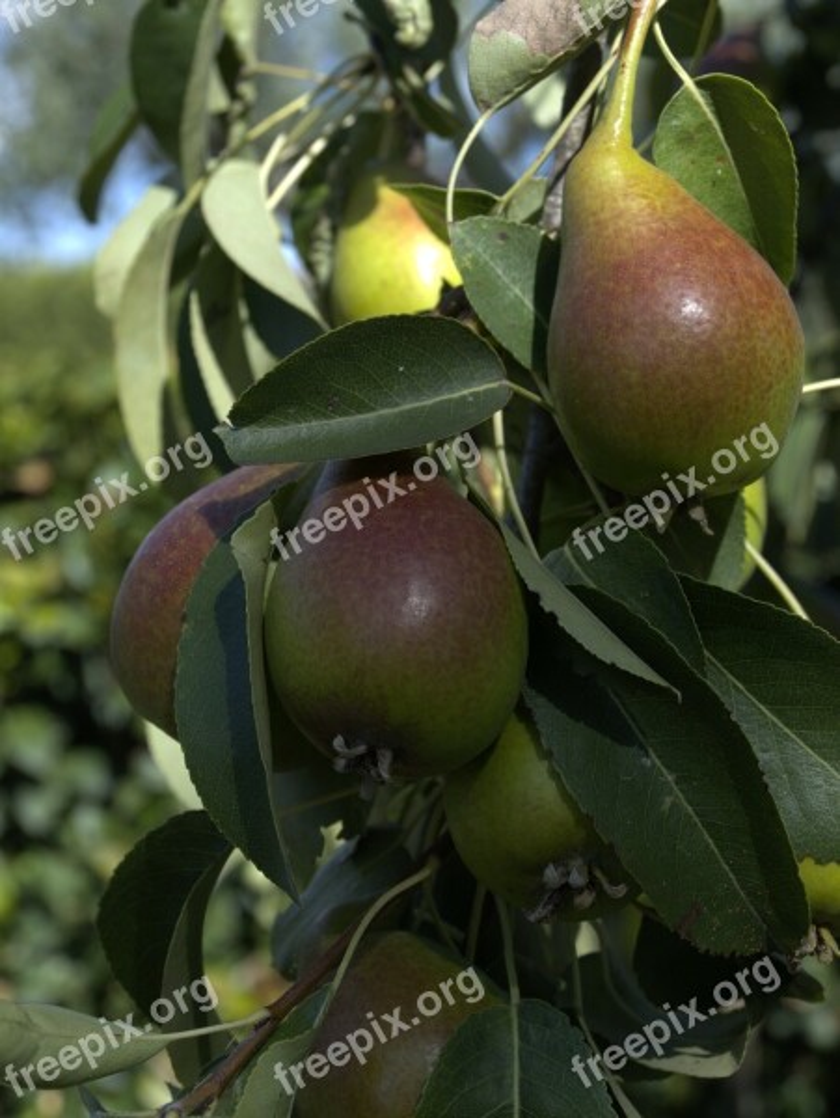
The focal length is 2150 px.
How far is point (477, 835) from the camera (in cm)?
51.7
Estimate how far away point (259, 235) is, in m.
0.670
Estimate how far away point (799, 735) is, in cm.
51.2
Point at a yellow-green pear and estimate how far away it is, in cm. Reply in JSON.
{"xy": [386, 254], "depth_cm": 68.2}
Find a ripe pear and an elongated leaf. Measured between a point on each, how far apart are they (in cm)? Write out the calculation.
Ripe pear: at (395, 625), depth ≈ 48.7 cm
Elongated leaf: at (224, 714), depth ≈ 50.0 cm
Difference in the image plane ≈ 4.5 cm
Depth difference = 50.0 - 48.7 = 1.3 cm
Straight-line distance = √(difference in the image plane² + depth difference²) = √(4.5² + 1.3²) = 4.7 cm
